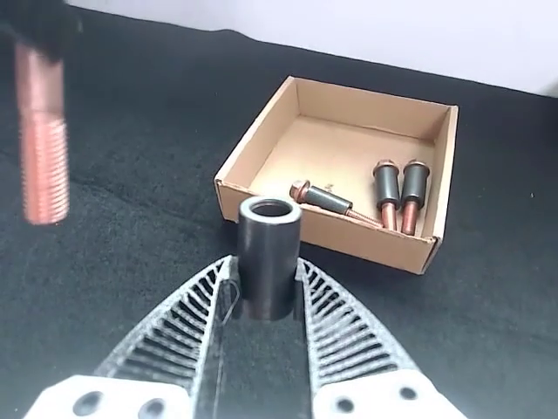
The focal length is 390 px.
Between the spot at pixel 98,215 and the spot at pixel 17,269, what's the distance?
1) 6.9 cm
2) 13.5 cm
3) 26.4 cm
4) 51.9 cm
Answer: 1
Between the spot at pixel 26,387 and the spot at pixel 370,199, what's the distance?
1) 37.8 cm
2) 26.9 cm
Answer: 2
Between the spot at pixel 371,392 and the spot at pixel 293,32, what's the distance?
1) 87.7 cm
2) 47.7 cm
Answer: 2
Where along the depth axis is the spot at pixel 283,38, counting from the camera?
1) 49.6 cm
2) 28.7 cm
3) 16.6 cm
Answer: 1
